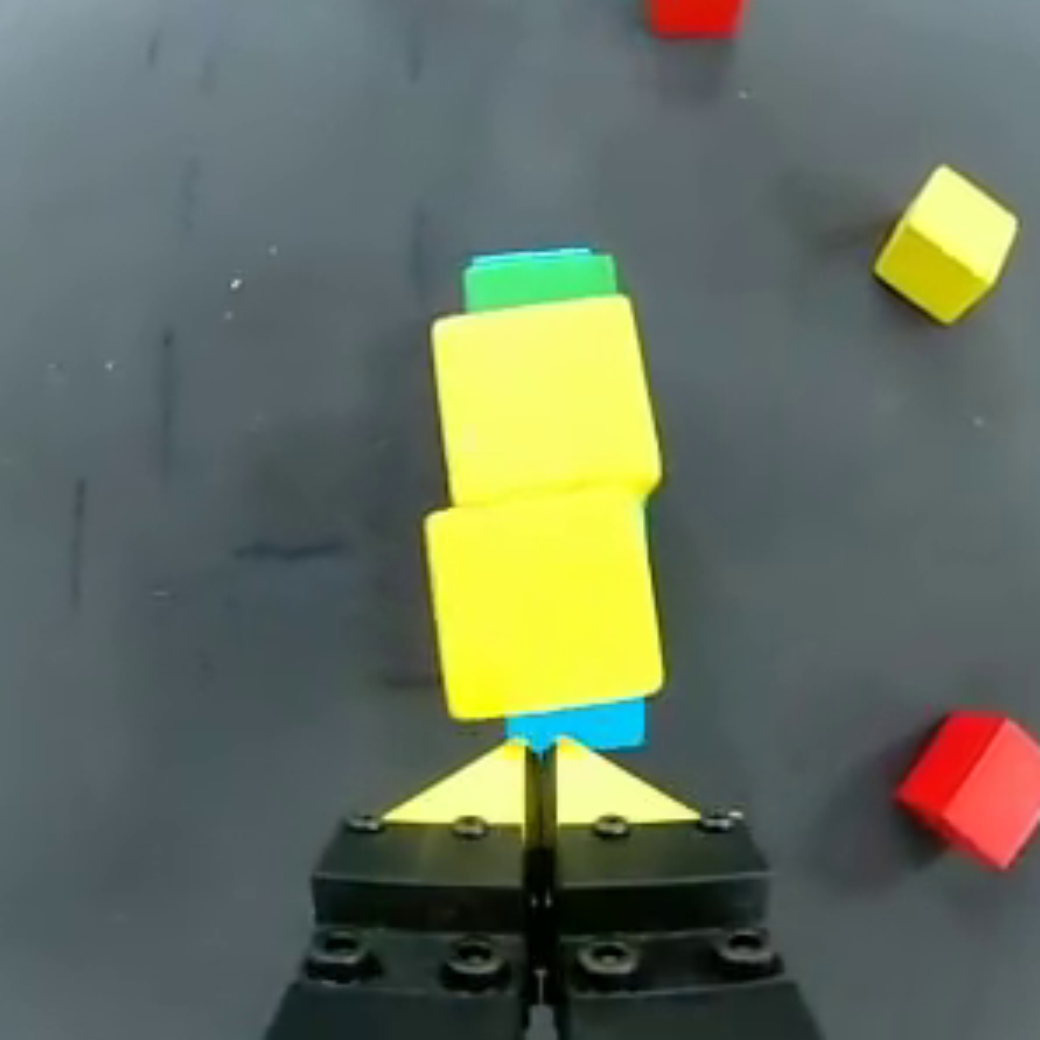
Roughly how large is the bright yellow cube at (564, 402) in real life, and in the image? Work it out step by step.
Real size ≈ 3.1 cm
Opposite edges: (443, 417), (645, 393)
Size in pixels = √((645 - 443)² + (417 - 393)²) = 203 px
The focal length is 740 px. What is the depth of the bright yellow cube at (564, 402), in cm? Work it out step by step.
Distance from the camera = focal length × real size / size in pixels = 740 × 3.1 / 203 = 11.3 cm
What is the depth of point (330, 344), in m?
0.210
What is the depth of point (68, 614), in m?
0.193
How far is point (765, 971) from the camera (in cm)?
6.1
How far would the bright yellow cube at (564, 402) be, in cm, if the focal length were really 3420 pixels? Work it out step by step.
Distance from the camera = focal length × real size / size in pixels = 3420 × 3.1 / 203 = 52.2 cm
